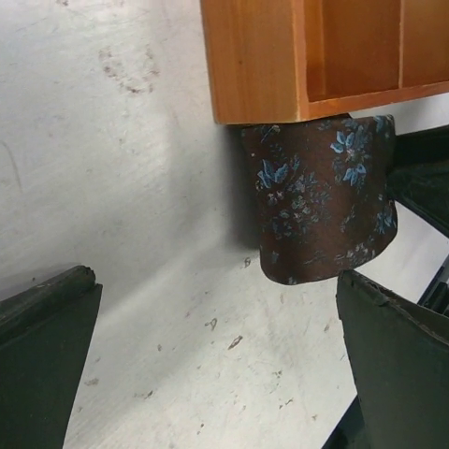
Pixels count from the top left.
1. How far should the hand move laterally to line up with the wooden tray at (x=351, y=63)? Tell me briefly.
Best guess: 7.1 cm right.
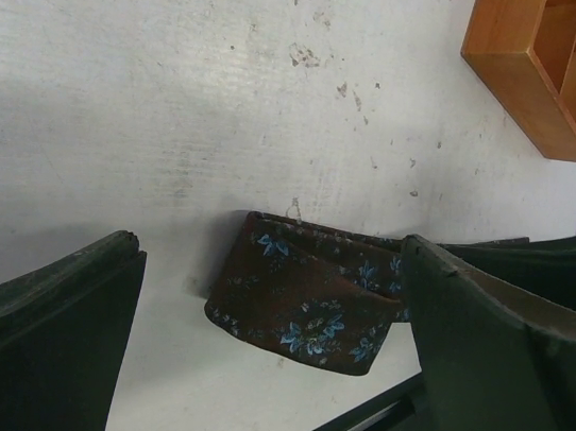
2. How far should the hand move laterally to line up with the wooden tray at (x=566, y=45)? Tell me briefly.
Best guess: 23.4 cm right.
